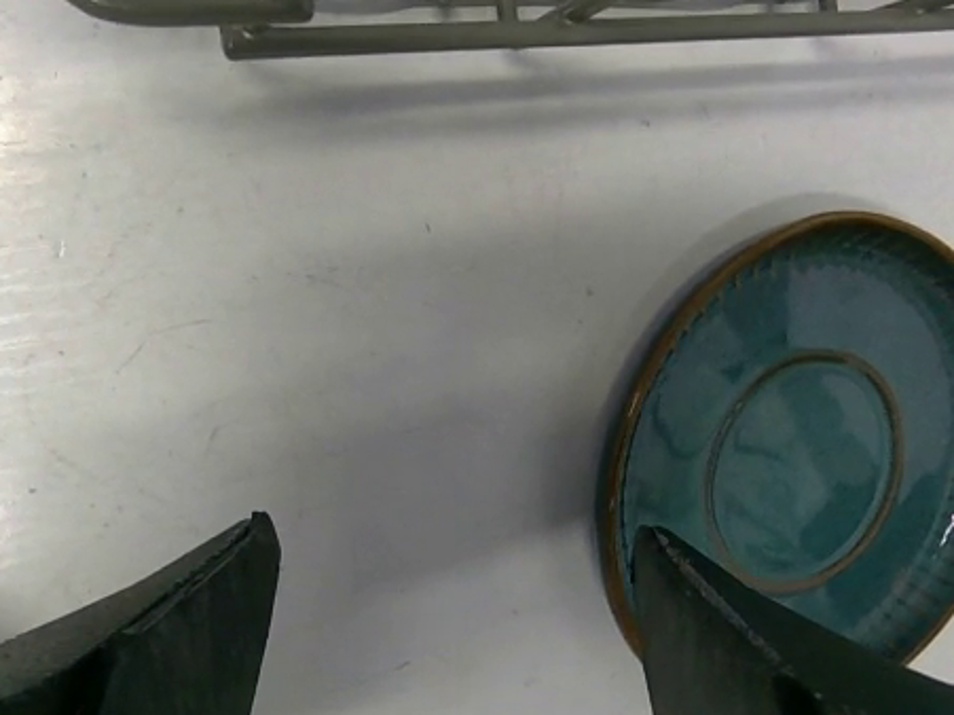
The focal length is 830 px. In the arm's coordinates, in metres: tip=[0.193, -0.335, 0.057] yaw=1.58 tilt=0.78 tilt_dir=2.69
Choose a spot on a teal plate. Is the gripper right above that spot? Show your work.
Teal plate: at (819, 424)
Spot straight below the gripper: (381, 480)
Error right in the image ≈ 0.126 m
Error up in the image ≈ 0.007 m
Image right, in the arm's axes = (cos(yaw), sin(yaw)) = (cos(1.58), sin(1.58)) = (-0.009, 1.000)
Image up, in the arm's axes = (-sin(yaw), cos(yaw)) = (-1.000, -0.009)
Move = error right × image right + error up × image up = 0.126 × (-0.009, 1.000) + 0.007 × (-1.000, -0.009) = (-0.008, 0.126) m
Target = tip + move = (0.193, -0.335) + (-0.008, 0.126) = (0.185, -0.209) m
Distance to move = √((-0.008)² + 0.126²) = 0.126 m
Lined up (within 0.02 m)? 0.126 ≥ 0.02, so no
